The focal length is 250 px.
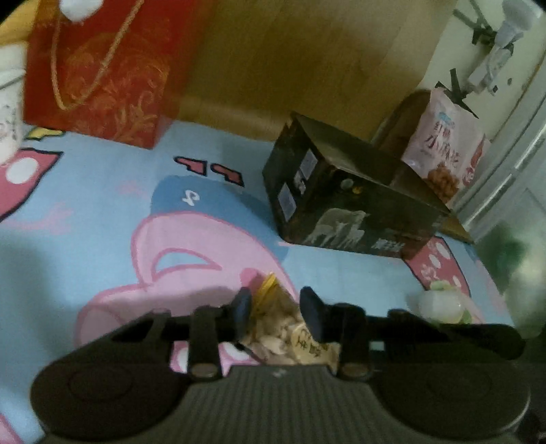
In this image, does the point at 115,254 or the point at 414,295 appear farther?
the point at 414,295

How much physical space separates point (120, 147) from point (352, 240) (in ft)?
0.851

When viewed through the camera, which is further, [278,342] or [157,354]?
[278,342]

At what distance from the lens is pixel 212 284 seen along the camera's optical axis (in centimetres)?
16.6

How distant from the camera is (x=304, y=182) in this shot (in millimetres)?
201

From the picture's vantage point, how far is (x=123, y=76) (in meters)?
0.175

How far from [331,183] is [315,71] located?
24.8 centimetres

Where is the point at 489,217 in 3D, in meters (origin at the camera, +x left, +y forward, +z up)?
(-0.595, 0.540, 0.051)

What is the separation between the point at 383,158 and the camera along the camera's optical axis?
0.942 feet

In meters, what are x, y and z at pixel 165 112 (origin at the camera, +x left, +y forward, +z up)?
(0.128, 0.240, 0.137)

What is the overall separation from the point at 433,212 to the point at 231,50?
0.328 m

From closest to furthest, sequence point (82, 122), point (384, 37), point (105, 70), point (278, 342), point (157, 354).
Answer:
point (157, 354), point (278, 342), point (105, 70), point (82, 122), point (384, 37)

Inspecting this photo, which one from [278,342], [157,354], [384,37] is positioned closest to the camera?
[157,354]

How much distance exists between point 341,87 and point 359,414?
422 millimetres

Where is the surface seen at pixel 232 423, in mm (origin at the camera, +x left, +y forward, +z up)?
(10, 41, -39)

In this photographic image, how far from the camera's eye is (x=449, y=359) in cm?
5.6

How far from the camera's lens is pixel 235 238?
203mm

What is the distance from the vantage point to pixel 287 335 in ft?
0.462

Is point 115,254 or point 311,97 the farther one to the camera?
point 311,97

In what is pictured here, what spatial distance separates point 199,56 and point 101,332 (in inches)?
13.27

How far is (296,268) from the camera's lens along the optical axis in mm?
210

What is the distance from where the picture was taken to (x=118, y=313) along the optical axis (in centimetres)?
12.2

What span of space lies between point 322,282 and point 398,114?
1.276ft
